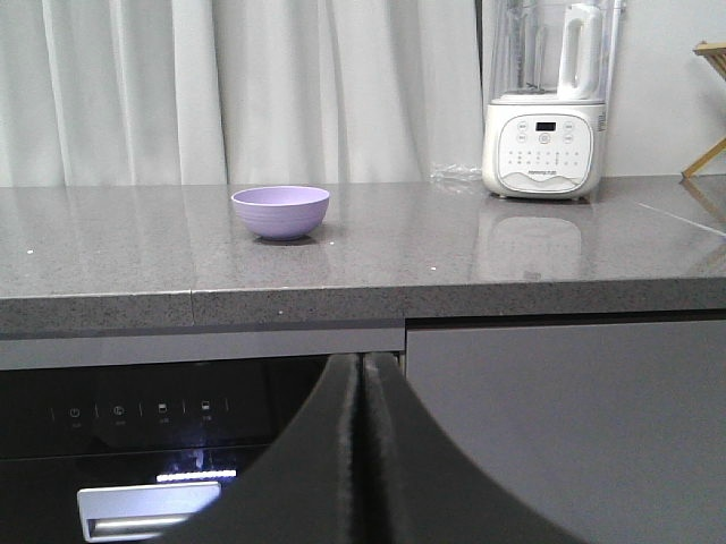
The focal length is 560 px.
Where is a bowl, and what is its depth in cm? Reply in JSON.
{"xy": [284, 212], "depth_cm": 71.5}
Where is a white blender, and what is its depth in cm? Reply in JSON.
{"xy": [553, 45], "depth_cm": 98.2}
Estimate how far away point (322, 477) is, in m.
0.073
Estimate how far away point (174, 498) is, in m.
0.676
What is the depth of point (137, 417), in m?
0.640
